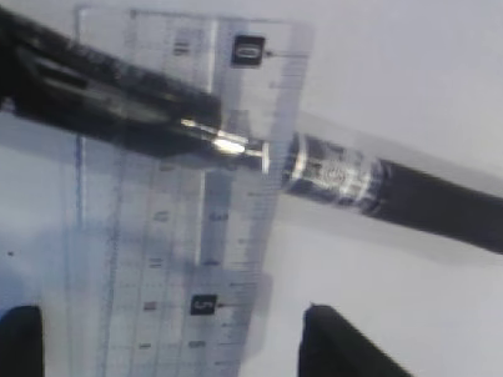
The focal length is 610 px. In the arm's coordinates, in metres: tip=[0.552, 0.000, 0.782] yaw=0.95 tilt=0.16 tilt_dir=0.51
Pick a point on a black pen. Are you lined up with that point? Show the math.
Black pen: at (135, 97)
Where the gripper would land: (168, 332)
Offset right in the picture ≈ -0.007 m
Offset up in the picture ≈ 0.051 m
Picture right, in the arm's axes = (cos(yaw), sin(yaw)) = (cos(0.95), sin(0.95)) = (0.582, 0.813)
Picture up, in the arm's axes = (-sin(yaw), cos(yaw)) = (-0.813, 0.582)
Move = offset right * picture right + offset up * picture up = -0.007 * (0.582, 0.813) + 0.051 * (-0.813, 0.582) = (-0.046, 0.024) m
Goal = tip + move = (0.552, 0.000) + (-0.046, 0.024) = (0.506, 0.024) m
Length of the move = sqrt((-0.046)^2 + 0.024^2) = 0.052 m
Lined up (within 0.02 m)? 0.052 >= 0.02, so no
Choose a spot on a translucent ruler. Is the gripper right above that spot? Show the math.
Translucent ruler: at (172, 283)
Where the gripper would land: (168, 332)
Offset right in the picture ≈ 0.000 m
Offset up in the picture ≈ 0.011 m
Picture right, in the arm's axes = (cos(yaw), sin(yaw)) = (cos(0.95), sin(0.95)) = (0.582, 0.813)
Picture up, in the arm's axes = (-sin(yaw), cos(yaw)) = (-0.813, 0.582)
Move = offset right * picture right + offset up * picture up = 0.000 * (0.582, 0.813) + 0.011 * (-0.813, 0.582) = (-0.009, 0.006) m
Goal = tip + move = (0.552, 0.000) + (-0.009, 0.006) = (0.543, 0.006) m
Length of the move = sqrt((-0.009)^2 + 0.006^2) = 0.011 m
Lined up (within 0.02 m)? 0.011 < 0.02, so yes
